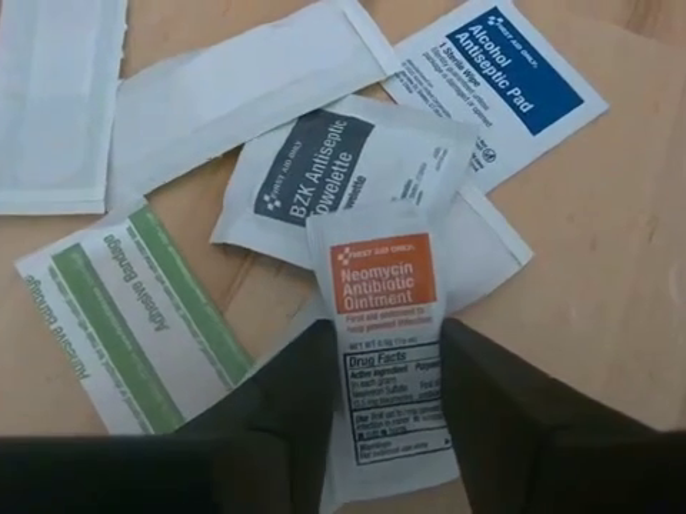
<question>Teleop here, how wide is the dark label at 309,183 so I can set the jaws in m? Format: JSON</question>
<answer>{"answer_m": 0.023}</answer>
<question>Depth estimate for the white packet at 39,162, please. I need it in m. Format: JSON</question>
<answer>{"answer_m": 0.118}</answer>
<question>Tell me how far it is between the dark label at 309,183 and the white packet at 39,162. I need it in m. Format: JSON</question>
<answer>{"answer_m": 0.070}</answer>
